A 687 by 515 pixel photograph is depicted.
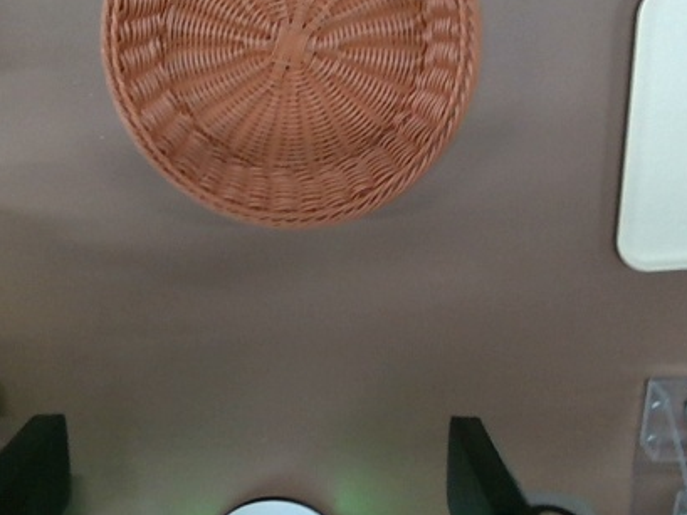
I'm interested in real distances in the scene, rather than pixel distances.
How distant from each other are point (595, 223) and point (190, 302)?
39.3 centimetres

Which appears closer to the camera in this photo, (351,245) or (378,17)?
(378,17)

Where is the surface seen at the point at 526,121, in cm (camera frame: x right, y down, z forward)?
(16.1, -12.1, 57.7)

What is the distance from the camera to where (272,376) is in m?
0.674

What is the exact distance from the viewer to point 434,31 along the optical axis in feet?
1.705

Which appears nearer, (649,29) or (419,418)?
(649,29)

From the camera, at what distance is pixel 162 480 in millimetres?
722

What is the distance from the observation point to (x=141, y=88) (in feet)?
1.697

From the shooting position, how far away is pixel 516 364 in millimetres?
677

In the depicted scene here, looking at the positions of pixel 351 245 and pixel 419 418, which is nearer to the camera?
pixel 351 245

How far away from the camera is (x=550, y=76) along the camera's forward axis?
1.843ft

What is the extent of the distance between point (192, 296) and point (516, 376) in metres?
0.338

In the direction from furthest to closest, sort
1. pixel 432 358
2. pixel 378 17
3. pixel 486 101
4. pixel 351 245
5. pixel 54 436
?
pixel 432 358 > pixel 351 245 > pixel 486 101 > pixel 378 17 > pixel 54 436

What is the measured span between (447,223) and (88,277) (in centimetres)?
34.9

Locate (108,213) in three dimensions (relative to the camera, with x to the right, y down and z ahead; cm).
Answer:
(-22.0, -4.1, 59.8)

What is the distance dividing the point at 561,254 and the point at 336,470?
33.2 cm

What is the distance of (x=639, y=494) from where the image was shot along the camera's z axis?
74.7 centimetres

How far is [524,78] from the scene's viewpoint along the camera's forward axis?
562 mm

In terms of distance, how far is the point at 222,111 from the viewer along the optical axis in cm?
54.9

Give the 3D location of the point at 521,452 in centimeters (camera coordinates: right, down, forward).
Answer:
(19.0, 20.8, 72.0)

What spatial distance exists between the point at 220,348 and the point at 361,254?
0.174 m

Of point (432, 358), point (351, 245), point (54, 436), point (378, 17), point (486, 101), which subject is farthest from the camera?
point (432, 358)

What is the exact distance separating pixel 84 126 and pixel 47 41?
0.078 meters
